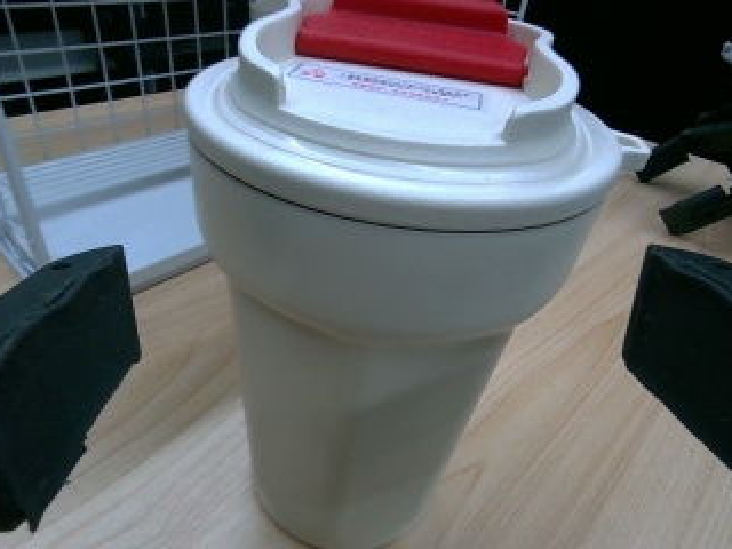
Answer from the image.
Question: Estimate the distance that separates the spot at pixel (56, 367) and the spot at pixel (611, 239). Give it in cm. No need to be exact.
Answer: 38cm

Question: Which one is farther, camera-wise: the spot at pixel (49, 145) or the spot at pixel (227, 447)?
Answer: The spot at pixel (49, 145)

Question: i need the depth for the spot at pixel (614, 442)
Give it in cm. No need to be exact.
Answer: 22cm

Question: Find which of the spot at pixel (611, 239) and the spot at pixel (56, 367) lies farther from the camera.
Answer: The spot at pixel (611, 239)

Question: Would you say the spot at pixel (428, 408) or the spot at pixel (357, 257) is farther from the camera?
Answer: The spot at pixel (428, 408)

Question: If you stretched a string from the spot at pixel (428, 408) straight to the spot at pixel (49, 145), how long would it be, in cm? No need to be exact.
Answer: 40cm

